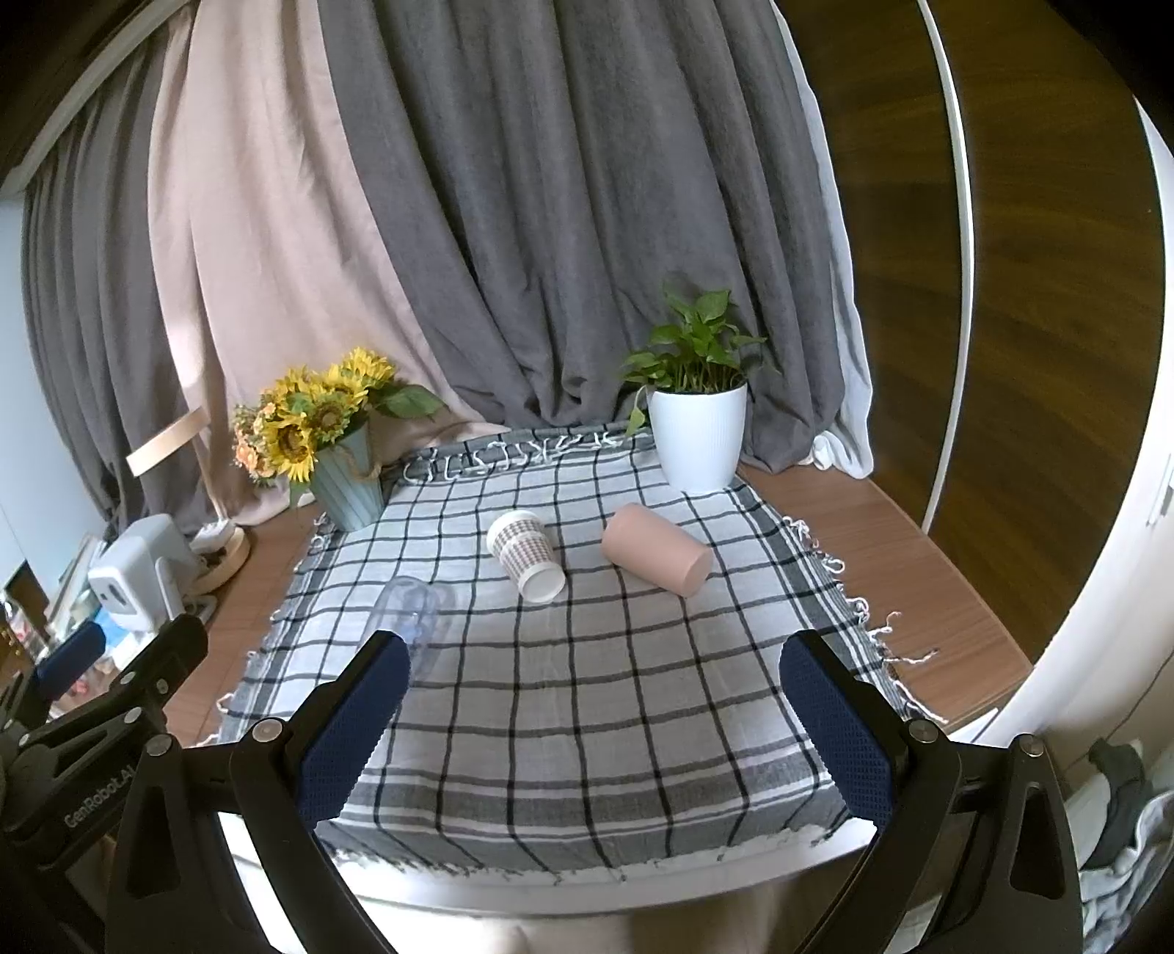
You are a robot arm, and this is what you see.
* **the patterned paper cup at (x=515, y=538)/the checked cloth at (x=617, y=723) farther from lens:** the patterned paper cup
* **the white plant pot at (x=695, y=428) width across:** 12.0 centimeters
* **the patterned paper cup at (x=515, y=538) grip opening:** 5.4 centimeters
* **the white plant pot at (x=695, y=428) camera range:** 56.3 centimeters
